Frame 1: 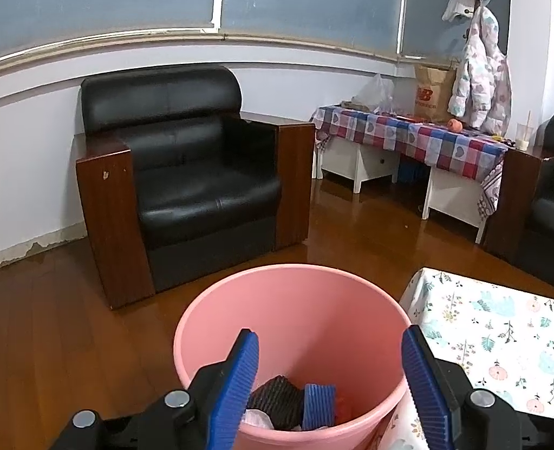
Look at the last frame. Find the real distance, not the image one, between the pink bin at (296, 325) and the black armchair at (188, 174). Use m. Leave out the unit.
1.04

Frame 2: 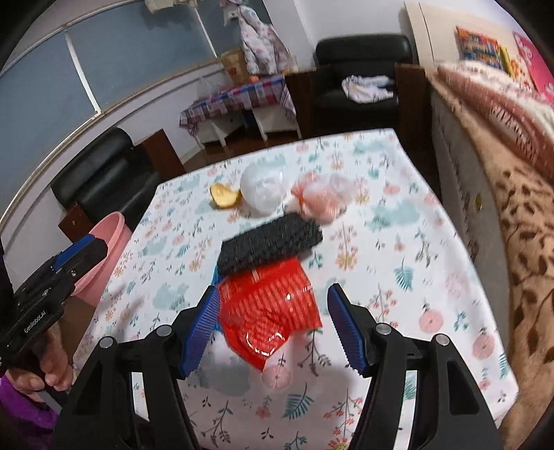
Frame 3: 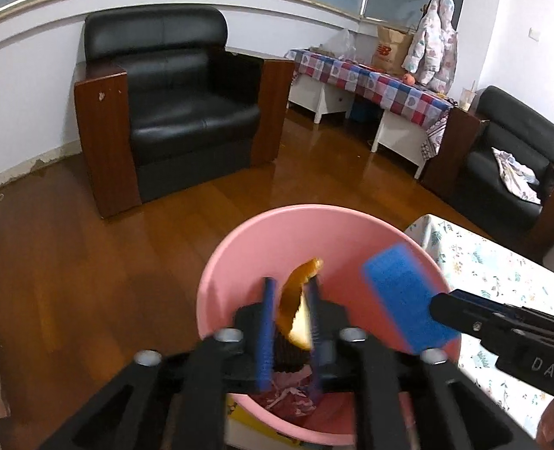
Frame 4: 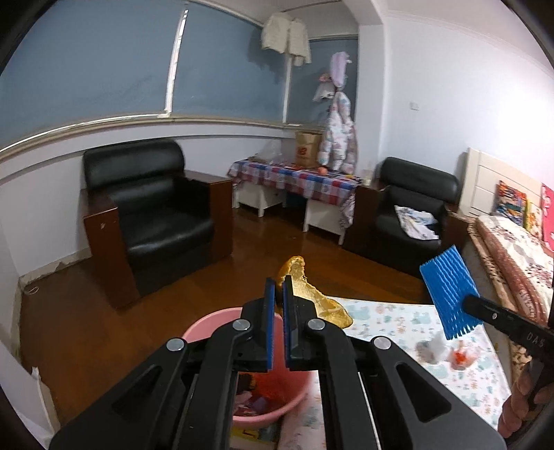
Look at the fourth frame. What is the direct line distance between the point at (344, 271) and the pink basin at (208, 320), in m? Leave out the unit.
1.23

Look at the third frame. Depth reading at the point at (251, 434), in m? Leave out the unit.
0.31

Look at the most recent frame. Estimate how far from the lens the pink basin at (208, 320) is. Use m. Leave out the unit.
0.35

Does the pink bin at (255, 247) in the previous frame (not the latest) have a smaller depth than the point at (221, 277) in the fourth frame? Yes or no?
Yes.

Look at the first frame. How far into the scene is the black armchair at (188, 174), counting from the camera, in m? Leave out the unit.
1.31

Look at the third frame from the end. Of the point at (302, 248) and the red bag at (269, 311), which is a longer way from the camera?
point at (302, 248)

